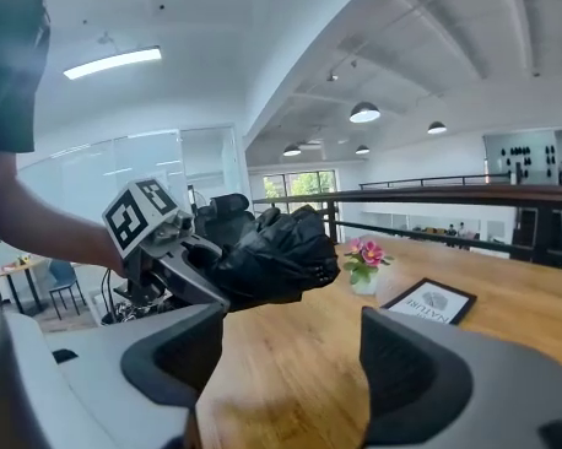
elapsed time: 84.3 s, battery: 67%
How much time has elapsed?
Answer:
The elapsed time is 84.3 s.
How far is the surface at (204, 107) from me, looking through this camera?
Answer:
2.74m
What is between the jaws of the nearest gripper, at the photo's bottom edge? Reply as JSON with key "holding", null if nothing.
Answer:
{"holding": null}
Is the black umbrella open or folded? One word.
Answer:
Folded
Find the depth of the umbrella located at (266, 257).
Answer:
0.18m
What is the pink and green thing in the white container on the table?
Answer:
It is a small potted plant with pink flowers.
